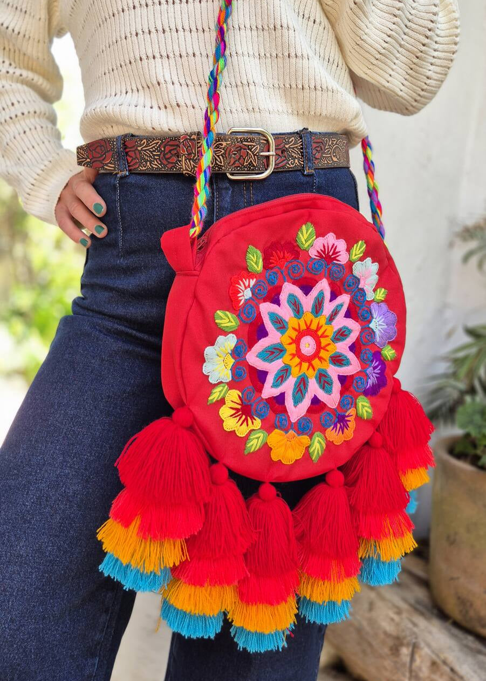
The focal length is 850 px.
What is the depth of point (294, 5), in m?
0.863
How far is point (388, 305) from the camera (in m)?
0.867
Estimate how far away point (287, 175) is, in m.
0.835
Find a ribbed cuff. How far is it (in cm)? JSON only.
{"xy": [50, 186], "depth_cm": 98.0}
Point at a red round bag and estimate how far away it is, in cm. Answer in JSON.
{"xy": [283, 335], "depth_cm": 80.5}
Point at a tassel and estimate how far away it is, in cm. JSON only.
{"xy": [156, 502], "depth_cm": 75.4}
